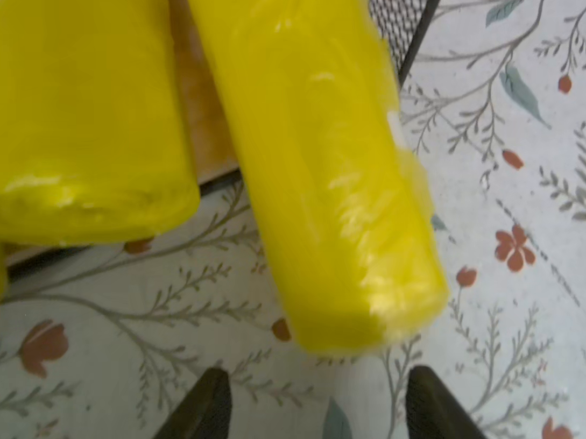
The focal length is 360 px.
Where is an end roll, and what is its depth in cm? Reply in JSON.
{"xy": [311, 113], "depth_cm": 8.4}
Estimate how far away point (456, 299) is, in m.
0.13
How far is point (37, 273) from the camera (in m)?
0.12
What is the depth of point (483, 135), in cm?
15.0
